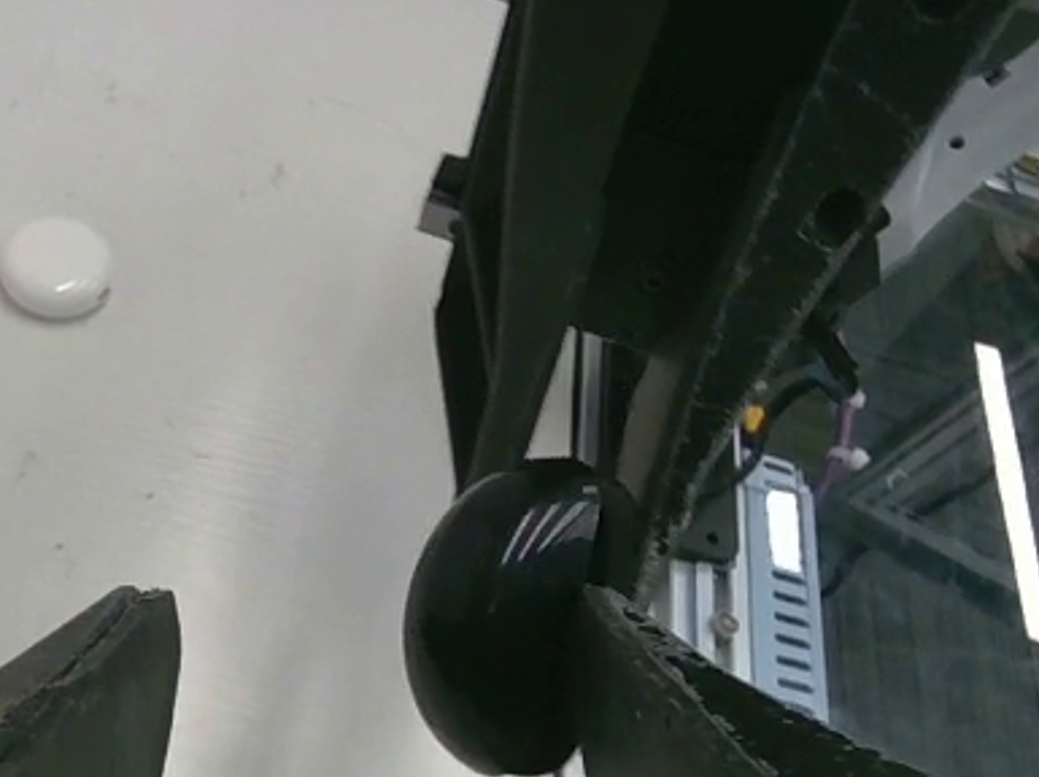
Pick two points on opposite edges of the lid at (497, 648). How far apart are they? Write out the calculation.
Actual span ≈ 4.8 cm
Opposite edges: (464, 765), (551, 459)
Apparent span = sqrt((551 - 464)^2 + (765 - 459)^2) = 318 px
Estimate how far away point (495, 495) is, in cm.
15.5
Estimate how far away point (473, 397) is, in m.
0.207
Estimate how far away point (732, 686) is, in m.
0.104
